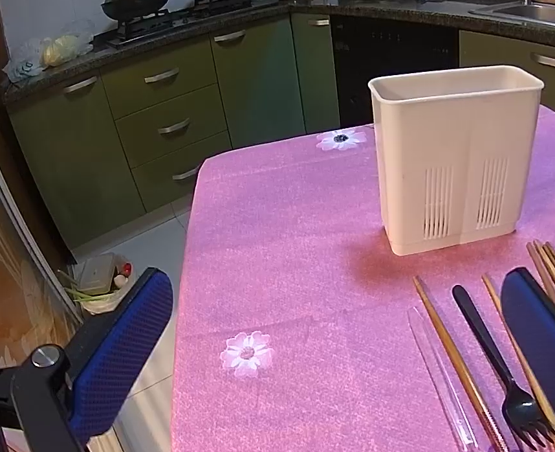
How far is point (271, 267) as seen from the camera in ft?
1.266

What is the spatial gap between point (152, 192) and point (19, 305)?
3.188ft

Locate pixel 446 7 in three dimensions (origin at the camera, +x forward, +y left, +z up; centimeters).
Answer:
(104.6, -52.8, 68.9)

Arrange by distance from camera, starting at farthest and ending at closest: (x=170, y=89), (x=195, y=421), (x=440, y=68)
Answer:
(x=170, y=89)
(x=440, y=68)
(x=195, y=421)

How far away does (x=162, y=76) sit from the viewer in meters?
1.441

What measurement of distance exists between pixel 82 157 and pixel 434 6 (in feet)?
4.596

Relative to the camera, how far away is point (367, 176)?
48.3 cm

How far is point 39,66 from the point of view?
1332mm

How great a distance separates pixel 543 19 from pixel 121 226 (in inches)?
70.11

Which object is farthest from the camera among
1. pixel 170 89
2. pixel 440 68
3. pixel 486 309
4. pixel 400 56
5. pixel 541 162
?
pixel 170 89

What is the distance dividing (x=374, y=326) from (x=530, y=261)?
0.161 m

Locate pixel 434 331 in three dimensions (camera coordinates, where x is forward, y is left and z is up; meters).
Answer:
(0.289, -0.119, -0.086)

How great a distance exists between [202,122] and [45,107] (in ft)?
2.194

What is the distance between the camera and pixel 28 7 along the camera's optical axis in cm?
141.7

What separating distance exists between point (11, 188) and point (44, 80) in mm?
402

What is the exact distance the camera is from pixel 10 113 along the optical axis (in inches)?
46.61

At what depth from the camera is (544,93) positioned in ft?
2.657

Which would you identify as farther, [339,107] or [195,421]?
[339,107]

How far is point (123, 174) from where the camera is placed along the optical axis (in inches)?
61.21

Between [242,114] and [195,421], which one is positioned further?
[242,114]

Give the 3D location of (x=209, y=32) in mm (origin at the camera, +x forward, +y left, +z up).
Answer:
(1452, 296, 762)

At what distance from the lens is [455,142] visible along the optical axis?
0.283 meters

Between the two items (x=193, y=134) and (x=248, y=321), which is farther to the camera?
(x=193, y=134)
